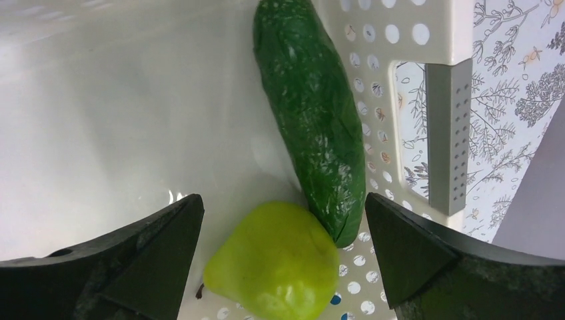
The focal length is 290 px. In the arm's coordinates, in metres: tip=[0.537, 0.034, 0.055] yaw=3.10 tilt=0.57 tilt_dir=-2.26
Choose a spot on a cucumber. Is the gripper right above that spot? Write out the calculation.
Cucumber: pixel (306, 89)
Spot straight below the gripper: (259, 164)
Error right in the picture ≈ 0.016 m
Error up in the picture ≈ 0.053 m
Picture right, in the arm's axes = (cos(yaw), sin(yaw)) = (cos(3.10), sin(3.10)) = (-0.999, 0.042)
Picture up, in the arm's axes = (-sin(yaw), cos(yaw)) = (-0.042, -0.999)
Move = error right × picture right + error up × picture up = 0.016 × (-0.999, 0.042) + 0.053 × (-0.042, -0.999) = (-0.018, -0.052) m
Target = tip + move = (0.537, 0.034) + (-0.018, -0.052) = (0.519, -0.018) m
Length of the move = √((-0.018)² + (-0.052)²) = 0.055 m
Lined up (within 0.02 m)? 0.055 ≥ 0.02, so no
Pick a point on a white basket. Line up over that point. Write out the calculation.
White basket: pixel (169, 68)
Spot straight below the gripper: (259, 164)
Error right in the picture ≈ -0.045 m
Error up in the picture ≈ 0.062 m
Picture right, in the arm's axes = (cos(yaw), sin(yaw)) = (cos(3.10), sin(3.10)) = (-0.999, 0.042)
Picture up, in the arm's axes = (-sin(yaw), cos(yaw)) = (-0.042, -0.999)
Move = error right × picture right + error up × picture up = -0.045 × (-0.999, 0.042) + 0.062 × (-0.042, -0.999) = (0.042, -0.064) m
Target = tip + move = (0.537, 0.034) + (0.042, -0.064) = (0.579, -0.030) m
Length of the move = √(0.042² + (-0.064)²) = 0.077 m
Lined up already (within 0.02 m)? 0.077 ≥ 0.02, so no
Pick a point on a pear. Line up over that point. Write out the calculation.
Pear: pixel (271, 269)
Spot straight below the gripper: (259, 164)
Error right in the picture ≈ -0.010 m (measured in the arm's xy plane; from this camera angle, the point appears right of the landing spot)
Error up in the picture ≈ -0.036 m
Picture right, in the arm's axes = (cos(yaw), sin(yaw)) = (cos(3.10), sin(3.10)) = (-0.999, 0.042)
Picture up, in the arm's axes = (-sin(yaw), cos(yaw)) = (-0.042, -0.999)
Move = error right × picture right + error up × picture up = -0.010 × (-0.999, 0.042) + (-0.036) × (-0.042, -0.999) = (0.012, 0.036) m
Target = tip + move = (0.537, 0.034) + (0.012, 0.036) = (0.549, 0.070) m
Length of the move = √(0.012² + 0.036²) = 0.038 m
Lined up already (within 0.02 m)? 0.038 ≥ 0.02, so no
